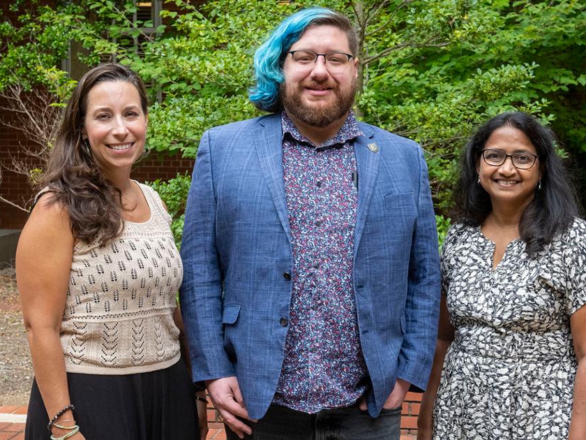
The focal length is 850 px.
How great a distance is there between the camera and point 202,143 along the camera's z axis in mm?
2728

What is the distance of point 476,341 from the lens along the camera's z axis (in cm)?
272

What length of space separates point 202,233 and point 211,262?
0.09 meters

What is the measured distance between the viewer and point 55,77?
21.1 ft

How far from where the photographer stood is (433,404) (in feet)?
9.47

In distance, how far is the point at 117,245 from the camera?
2.48 m

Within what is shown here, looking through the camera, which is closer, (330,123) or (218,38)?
(330,123)

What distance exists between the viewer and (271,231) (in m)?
2.54

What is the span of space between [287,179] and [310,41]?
434mm

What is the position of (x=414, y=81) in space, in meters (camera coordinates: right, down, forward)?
(0.89, -1.02, 6.26)

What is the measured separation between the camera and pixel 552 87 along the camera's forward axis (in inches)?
289

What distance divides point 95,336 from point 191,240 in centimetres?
41

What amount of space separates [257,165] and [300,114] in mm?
208

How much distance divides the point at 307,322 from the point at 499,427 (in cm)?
72

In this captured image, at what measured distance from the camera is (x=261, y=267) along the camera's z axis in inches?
100

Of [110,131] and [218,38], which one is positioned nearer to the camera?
[110,131]

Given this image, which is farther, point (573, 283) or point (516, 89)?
point (516, 89)

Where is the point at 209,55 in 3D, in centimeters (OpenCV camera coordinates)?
(-52, -102, 529)

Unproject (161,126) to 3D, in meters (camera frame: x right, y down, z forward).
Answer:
(-0.80, -0.57, 5.19)

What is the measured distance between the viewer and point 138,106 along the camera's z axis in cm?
261

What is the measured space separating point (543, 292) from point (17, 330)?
256 inches
